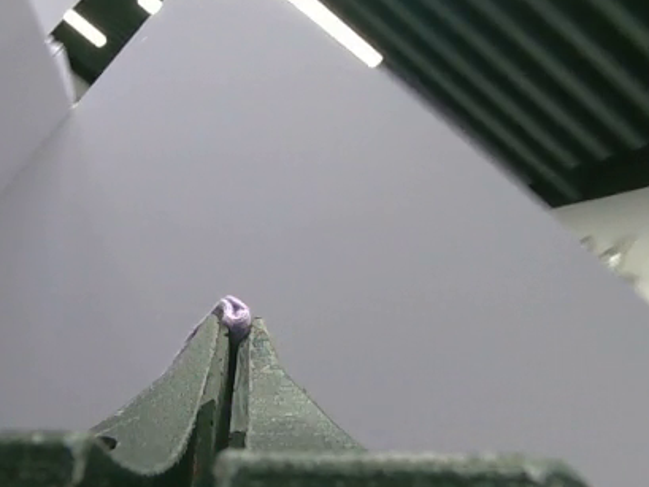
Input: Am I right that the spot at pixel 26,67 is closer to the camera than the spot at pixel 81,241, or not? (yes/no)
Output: yes
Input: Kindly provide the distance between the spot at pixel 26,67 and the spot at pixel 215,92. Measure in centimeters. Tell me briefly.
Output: Roughly 25.4 centimetres in a straight line.
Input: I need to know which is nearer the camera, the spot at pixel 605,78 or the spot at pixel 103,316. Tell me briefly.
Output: The spot at pixel 103,316 is the nearer one.
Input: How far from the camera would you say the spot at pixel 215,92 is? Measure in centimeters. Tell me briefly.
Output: Close to 84.1 centimetres.
